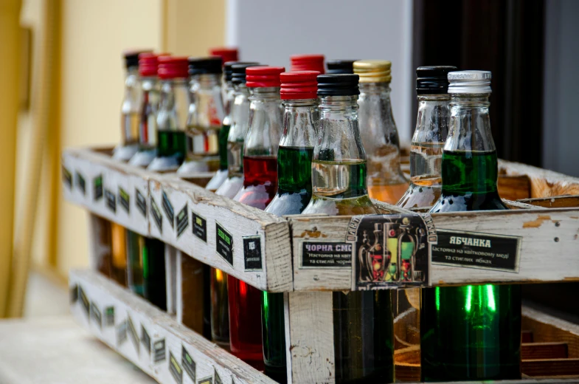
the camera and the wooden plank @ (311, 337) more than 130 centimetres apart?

no

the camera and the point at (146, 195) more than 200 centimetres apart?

no

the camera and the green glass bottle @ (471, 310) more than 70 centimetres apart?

yes

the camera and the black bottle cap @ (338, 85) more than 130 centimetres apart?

no

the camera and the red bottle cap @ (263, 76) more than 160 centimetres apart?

no

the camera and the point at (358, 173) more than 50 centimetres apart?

yes

